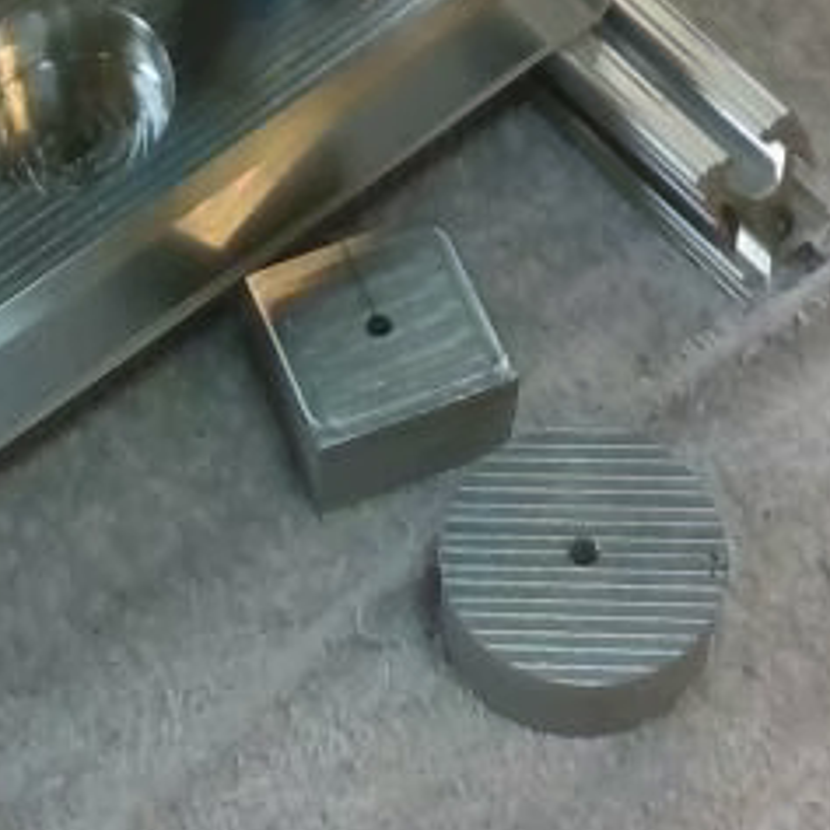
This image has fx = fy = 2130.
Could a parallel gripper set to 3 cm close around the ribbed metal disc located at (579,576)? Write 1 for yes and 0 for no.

0

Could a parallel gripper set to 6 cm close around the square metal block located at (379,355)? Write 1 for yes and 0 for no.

1

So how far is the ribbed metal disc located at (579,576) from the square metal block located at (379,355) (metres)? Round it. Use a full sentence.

The distance from the ribbed metal disc located at (579,576) to the square metal block located at (379,355) is 0.06 m.

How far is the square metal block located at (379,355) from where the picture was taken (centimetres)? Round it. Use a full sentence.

In camera coordinates, the square metal block located at (379,355) has a depth of 39 cm.

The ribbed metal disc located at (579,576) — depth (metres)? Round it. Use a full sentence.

In this image, the depth of the ribbed metal disc located at (579,576) is roughly 0.37 m.

